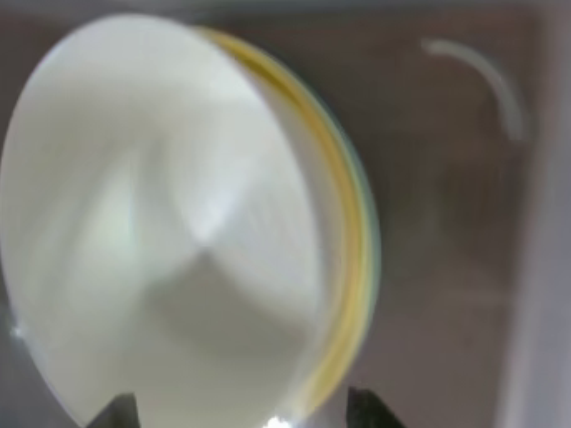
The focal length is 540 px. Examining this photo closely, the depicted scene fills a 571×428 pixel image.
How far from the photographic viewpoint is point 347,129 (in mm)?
185

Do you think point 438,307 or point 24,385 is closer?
point 438,307

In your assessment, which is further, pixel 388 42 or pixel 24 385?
pixel 24 385

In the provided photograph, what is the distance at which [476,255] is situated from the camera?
0.177 m

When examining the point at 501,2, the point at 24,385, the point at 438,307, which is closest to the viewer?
the point at 501,2

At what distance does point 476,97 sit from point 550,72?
0.020 meters

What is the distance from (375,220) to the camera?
185mm

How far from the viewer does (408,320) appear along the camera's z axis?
189mm

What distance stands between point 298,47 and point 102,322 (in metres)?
0.112

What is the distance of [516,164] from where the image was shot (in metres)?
0.168

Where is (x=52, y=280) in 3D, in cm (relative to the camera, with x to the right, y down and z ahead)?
(-7.3, 2.1, 16.3)

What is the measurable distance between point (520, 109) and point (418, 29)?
38 mm

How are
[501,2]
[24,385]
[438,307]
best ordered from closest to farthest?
1. [501,2]
2. [438,307]
3. [24,385]

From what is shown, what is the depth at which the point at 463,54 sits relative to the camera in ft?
0.552

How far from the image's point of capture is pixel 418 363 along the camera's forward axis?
190 mm

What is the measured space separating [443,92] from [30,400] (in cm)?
25.2

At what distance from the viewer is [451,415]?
0.618 feet

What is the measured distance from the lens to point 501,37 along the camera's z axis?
164 millimetres

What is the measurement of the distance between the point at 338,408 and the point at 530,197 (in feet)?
0.330

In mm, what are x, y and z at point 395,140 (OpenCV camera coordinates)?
(35, -24, 180)

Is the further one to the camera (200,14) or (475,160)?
(200,14)

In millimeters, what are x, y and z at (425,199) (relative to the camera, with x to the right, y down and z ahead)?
(44, -5, 179)

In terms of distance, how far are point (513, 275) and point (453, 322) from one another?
0.024m
